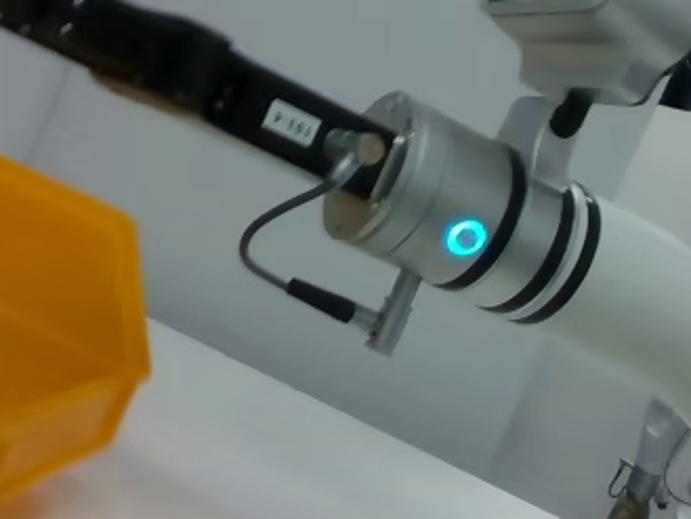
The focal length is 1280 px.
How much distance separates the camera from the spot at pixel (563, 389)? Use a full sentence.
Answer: In camera coordinates, the spot at pixel (563, 389) has a depth of 274 centimeters.
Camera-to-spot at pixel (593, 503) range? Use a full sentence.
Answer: The spot at pixel (593, 503) appears at a camera distance of 275 centimeters.
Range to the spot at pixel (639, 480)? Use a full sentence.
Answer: From the lens, the spot at pixel (639, 480) is about 240 centimeters away.
